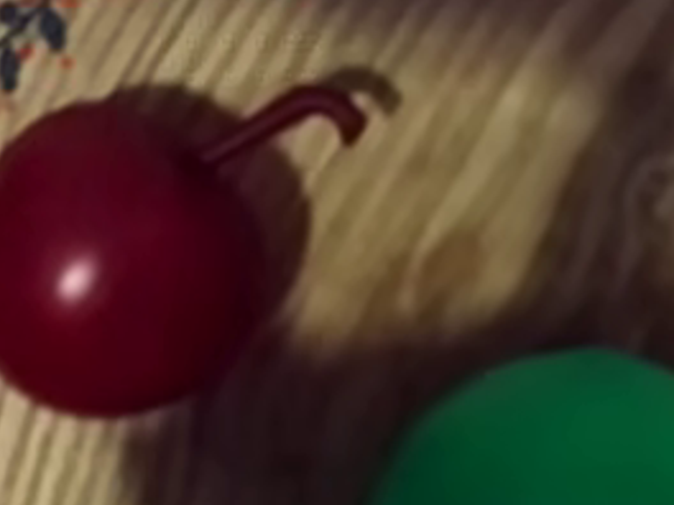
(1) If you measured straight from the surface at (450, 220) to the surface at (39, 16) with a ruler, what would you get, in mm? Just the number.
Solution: 82
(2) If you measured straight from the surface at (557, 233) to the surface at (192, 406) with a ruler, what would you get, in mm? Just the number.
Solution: 69
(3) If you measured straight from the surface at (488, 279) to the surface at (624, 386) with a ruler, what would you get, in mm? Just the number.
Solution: 41
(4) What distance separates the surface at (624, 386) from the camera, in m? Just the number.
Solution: 0.124
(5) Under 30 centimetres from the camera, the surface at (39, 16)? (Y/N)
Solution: Y
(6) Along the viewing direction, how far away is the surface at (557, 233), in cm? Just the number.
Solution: 15.9
